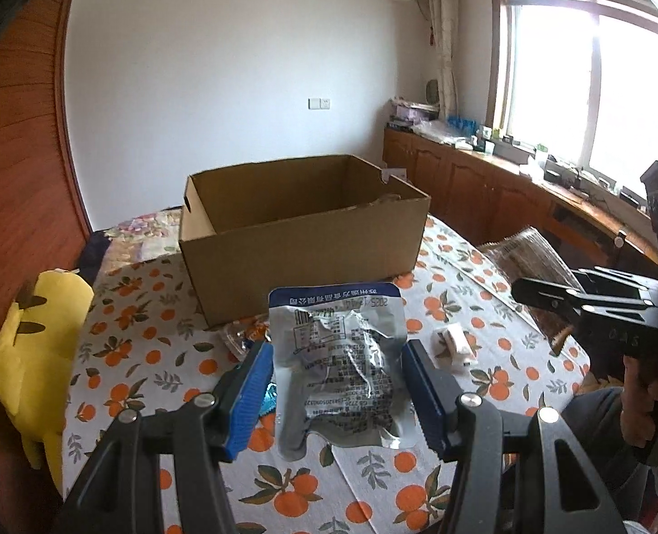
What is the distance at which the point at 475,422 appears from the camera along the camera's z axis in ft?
0.194

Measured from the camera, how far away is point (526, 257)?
0.171 metres

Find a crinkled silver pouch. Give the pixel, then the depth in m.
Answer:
[341, 363], 0.107 m

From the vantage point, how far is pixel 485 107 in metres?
1.522

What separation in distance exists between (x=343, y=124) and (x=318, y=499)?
2260 mm

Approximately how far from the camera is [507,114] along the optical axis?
147.3 cm

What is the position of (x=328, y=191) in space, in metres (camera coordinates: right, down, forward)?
(-0.001, -0.145, 0.526)

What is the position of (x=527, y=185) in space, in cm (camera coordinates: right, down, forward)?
(99.1, -42.2, 109.1)

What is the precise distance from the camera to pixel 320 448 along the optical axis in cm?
20.1

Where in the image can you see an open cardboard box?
[304,241]

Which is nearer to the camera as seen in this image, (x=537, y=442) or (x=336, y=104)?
(x=537, y=442)

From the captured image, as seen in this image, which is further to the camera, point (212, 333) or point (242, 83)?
point (242, 83)

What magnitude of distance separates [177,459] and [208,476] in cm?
1.0

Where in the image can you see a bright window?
(590, 83)

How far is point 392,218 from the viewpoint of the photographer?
32.7cm

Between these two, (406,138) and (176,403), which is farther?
(406,138)

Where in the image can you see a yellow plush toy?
[37,359]

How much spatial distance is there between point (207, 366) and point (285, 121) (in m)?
1.968

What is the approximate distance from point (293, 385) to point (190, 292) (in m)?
0.310

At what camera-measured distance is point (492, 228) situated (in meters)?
1.402

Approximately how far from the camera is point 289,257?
0.972 feet
